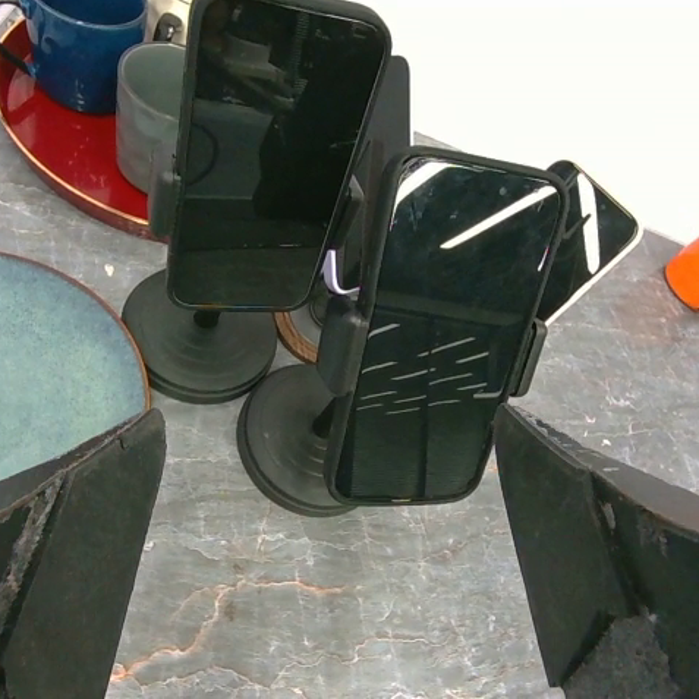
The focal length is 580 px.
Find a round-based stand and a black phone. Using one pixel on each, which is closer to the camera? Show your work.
Round-based stand: at (204, 358), depth ≈ 39.4 cm
Black phone: at (283, 76), depth ≈ 21.2 cm
Compare the depths: 21.2 < 39.4
Closer: black phone
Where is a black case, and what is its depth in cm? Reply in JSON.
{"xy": [529, 346], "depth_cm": 24.1}
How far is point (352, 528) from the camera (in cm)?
39.2
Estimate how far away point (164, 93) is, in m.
0.454
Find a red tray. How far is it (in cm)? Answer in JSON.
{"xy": [68, 145], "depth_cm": 46.3}
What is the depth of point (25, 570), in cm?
8.3
